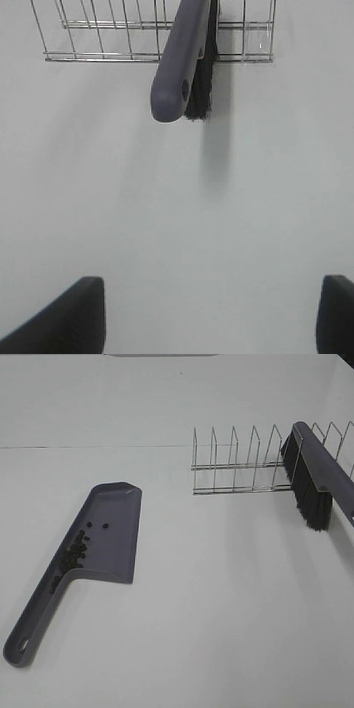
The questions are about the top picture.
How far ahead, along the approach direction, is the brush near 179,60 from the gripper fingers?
27.4 centimeters
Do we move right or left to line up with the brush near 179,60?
Left
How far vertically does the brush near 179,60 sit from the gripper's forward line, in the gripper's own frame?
Up: 4.7 centimeters
